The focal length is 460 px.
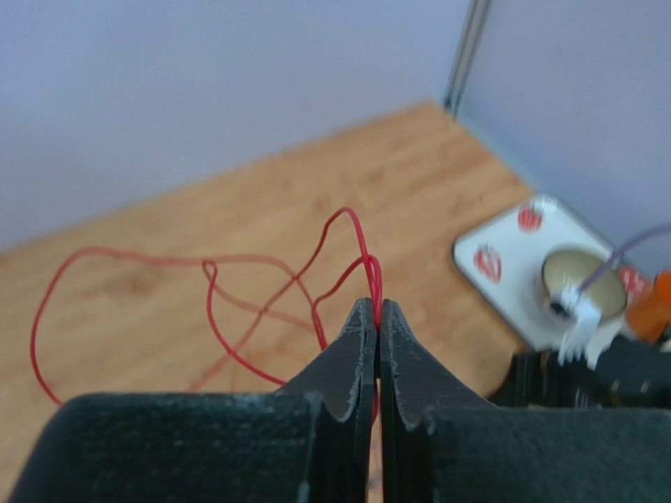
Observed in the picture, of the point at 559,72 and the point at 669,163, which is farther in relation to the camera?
the point at 559,72

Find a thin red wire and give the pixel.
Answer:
[332, 252]

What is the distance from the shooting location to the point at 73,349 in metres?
0.618

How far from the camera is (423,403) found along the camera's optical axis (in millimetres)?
71

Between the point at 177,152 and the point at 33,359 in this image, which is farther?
the point at 177,152

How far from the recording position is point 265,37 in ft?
2.221

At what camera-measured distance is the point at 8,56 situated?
0.534m

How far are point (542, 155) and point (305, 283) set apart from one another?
54.3 cm

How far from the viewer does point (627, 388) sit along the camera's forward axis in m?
0.349

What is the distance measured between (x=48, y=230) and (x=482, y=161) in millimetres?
749

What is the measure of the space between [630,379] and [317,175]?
0.602 meters

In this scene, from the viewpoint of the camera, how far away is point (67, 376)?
1.963 ft

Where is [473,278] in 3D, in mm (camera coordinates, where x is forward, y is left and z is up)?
(696, -218, -42)

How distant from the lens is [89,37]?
0.560 meters

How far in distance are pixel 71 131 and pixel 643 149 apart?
846 millimetres

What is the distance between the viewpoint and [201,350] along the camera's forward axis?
623 millimetres

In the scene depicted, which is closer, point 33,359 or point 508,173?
point 33,359

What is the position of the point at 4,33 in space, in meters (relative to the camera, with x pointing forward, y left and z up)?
(0.518, 0.349, 0.231)
